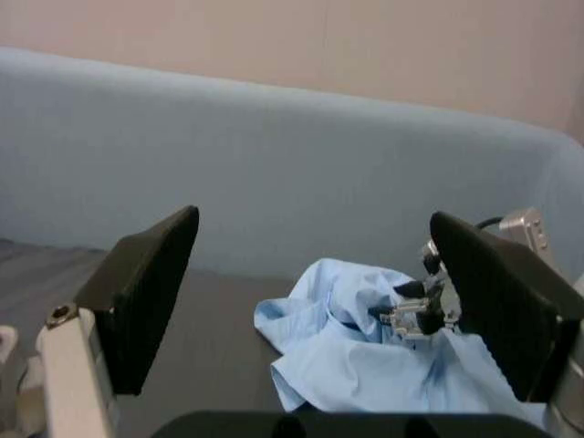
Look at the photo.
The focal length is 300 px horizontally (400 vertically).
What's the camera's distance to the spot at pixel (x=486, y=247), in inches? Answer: About 4.0 in.
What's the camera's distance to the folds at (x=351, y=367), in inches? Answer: About 17.0 in.
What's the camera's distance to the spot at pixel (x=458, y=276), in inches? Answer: About 4.5 in.
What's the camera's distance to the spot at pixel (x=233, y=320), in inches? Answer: About 24.4 in.
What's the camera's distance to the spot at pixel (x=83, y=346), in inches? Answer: About 2.7 in.
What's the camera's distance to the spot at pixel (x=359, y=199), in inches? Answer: About 30.6 in.
